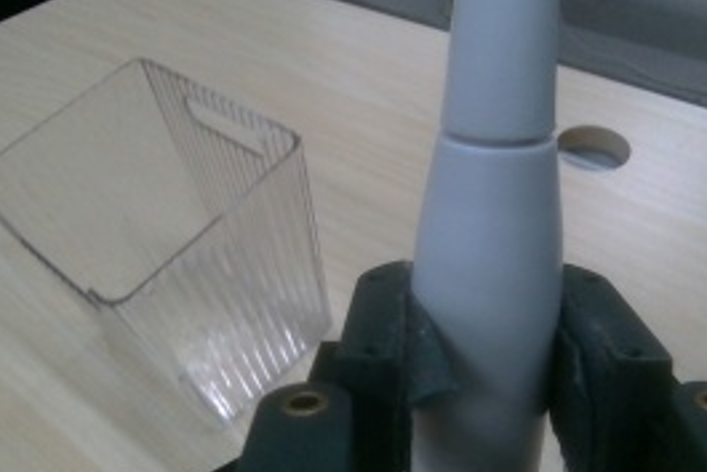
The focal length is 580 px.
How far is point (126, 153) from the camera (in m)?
0.28
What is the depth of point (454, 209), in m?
0.08
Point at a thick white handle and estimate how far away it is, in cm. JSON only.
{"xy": [486, 270], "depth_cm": 8.2}
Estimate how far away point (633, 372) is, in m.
0.07
